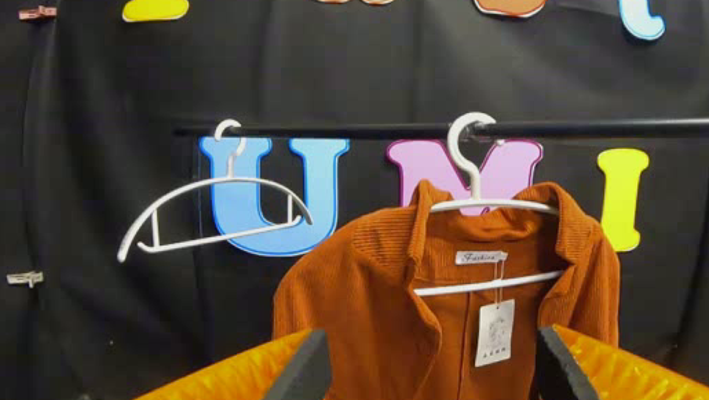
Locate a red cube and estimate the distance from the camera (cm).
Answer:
Not found
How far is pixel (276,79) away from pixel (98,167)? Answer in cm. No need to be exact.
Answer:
51 cm
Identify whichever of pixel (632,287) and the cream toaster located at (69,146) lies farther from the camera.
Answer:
Cream toaster not found
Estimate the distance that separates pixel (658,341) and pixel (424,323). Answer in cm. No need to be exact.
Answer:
105 cm
